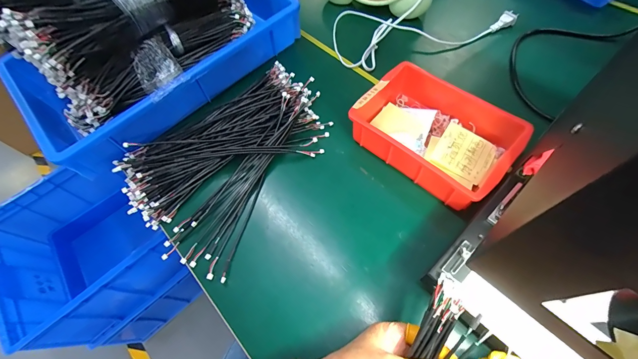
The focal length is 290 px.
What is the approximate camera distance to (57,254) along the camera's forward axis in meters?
0.938

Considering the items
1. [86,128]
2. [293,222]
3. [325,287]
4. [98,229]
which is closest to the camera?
[325,287]

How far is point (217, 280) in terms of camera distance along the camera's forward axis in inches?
14.48

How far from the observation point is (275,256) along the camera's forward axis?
0.375 metres

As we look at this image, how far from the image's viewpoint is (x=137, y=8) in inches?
16.71

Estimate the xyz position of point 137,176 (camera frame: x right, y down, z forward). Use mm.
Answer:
(-253, -4, 409)

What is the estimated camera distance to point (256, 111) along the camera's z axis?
475 mm

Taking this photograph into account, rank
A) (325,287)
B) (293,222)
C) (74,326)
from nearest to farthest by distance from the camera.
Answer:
1. (325,287)
2. (293,222)
3. (74,326)

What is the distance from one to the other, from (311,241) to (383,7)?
487 mm

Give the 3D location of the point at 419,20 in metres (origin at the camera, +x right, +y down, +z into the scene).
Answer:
(0.198, -0.311, 0.575)

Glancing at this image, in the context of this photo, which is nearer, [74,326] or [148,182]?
[148,182]

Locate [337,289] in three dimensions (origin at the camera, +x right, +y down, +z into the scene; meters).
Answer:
(0.022, 0.130, 0.347)

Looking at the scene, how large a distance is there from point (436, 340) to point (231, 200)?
0.302 metres

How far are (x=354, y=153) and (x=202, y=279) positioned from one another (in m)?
0.270

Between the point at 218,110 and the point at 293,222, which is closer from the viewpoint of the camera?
the point at 293,222

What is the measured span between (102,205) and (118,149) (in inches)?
26.30

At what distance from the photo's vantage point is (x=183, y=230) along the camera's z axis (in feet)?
1.317

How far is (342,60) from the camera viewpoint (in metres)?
0.530

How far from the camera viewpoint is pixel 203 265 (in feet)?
1.232

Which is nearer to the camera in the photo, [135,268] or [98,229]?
[135,268]

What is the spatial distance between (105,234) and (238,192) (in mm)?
844

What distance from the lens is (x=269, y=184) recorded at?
0.430 meters

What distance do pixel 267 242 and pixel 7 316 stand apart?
2.580ft
